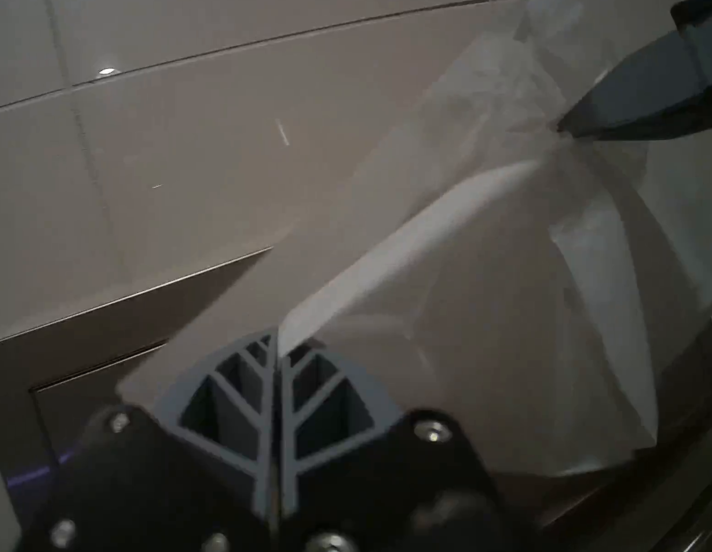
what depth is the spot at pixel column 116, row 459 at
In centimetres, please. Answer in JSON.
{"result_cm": 7}

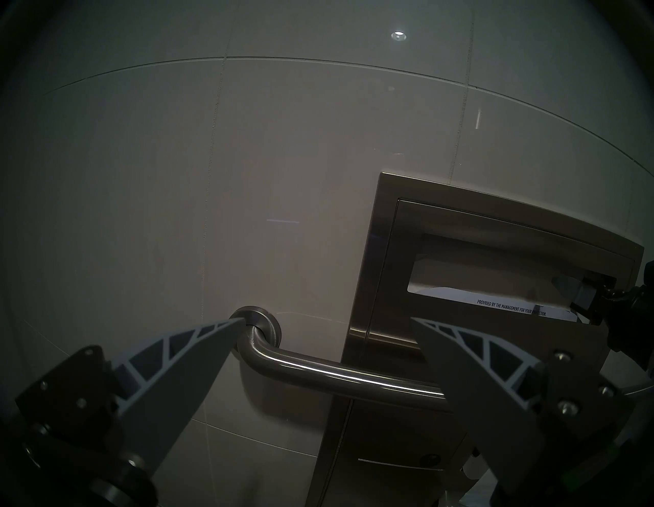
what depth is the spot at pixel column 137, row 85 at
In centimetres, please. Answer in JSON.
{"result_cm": 31}

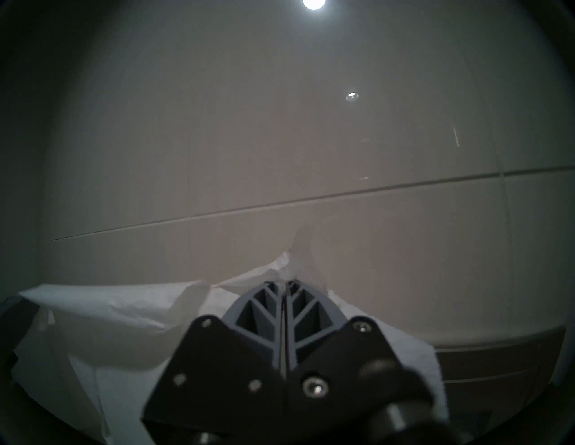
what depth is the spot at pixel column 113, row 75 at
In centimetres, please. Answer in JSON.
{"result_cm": 40}

